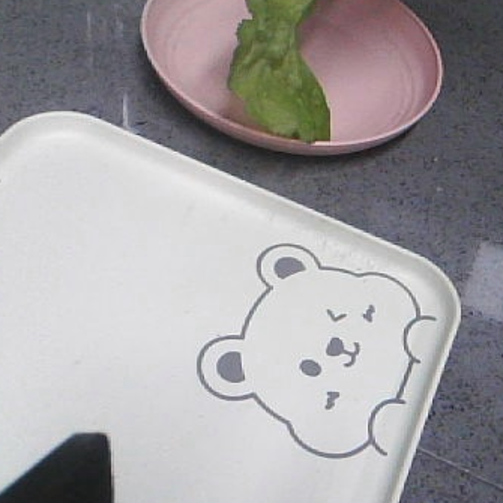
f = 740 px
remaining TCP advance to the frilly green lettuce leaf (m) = 0.34
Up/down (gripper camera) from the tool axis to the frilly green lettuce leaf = up
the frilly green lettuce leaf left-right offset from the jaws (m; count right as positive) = -0.02
